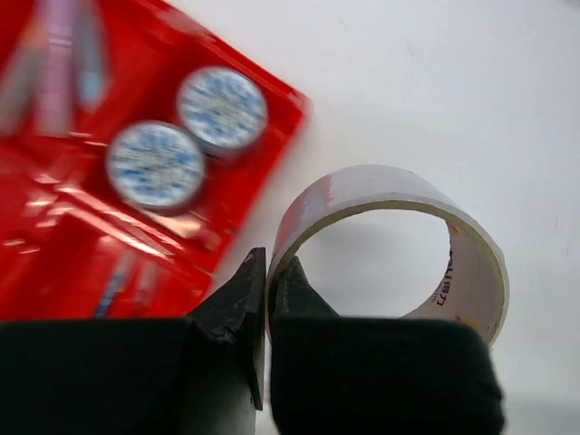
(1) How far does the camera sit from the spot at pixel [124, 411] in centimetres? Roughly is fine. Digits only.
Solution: 3
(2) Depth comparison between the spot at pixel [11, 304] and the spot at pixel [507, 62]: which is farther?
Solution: spot at pixel [507, 62]
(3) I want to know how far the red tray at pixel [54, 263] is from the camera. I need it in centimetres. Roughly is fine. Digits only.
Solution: 28
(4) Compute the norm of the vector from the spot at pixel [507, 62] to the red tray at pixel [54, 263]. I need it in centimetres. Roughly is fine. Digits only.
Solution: 52
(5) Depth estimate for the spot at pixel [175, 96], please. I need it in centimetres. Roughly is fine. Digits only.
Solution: 31
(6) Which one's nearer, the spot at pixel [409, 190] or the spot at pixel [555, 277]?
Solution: spot at pixel [409, 190]
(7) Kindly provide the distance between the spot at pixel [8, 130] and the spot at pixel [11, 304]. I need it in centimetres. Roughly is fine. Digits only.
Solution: 13
